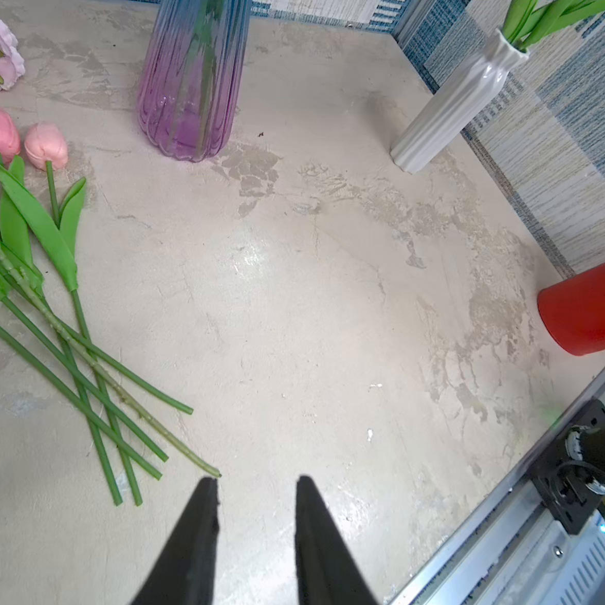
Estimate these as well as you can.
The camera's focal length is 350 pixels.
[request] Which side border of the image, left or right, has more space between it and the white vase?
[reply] left
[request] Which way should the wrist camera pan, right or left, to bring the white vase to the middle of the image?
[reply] right
